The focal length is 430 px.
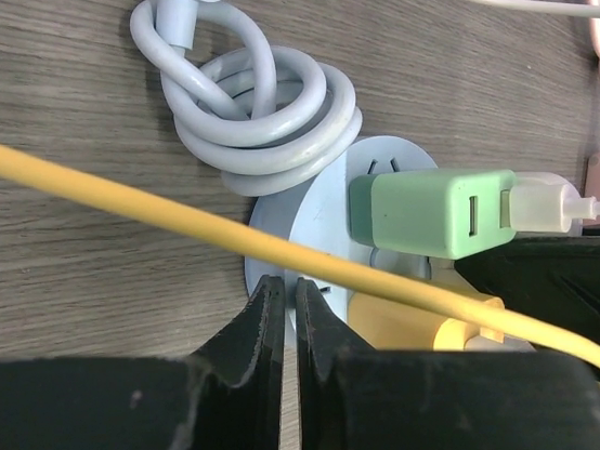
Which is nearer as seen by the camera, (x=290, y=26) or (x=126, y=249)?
(x=126, y=249)

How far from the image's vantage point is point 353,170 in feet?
0.522

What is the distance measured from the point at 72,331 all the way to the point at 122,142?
6.3 cm

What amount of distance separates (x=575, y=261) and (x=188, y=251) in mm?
132

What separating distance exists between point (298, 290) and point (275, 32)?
10.2 centimetres

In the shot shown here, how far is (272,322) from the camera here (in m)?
0.100

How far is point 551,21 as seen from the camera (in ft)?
0.962

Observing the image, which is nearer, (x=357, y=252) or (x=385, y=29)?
(x=357, y=252)

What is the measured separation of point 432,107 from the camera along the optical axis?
0.228m

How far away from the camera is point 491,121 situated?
264 mm

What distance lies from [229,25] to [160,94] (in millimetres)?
32

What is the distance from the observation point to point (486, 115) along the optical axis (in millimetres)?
260

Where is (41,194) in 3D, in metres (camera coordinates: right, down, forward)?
(-0.077, -0.009, 0.125)

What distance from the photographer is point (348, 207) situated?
15.8 centimetres

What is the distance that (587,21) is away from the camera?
32.4 centimetres

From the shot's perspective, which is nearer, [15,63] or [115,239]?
[15,63]

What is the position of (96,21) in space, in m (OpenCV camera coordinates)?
(-0.061, -0.062, 0.129)

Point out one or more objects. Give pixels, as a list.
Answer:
- yellow cable (113, 197)
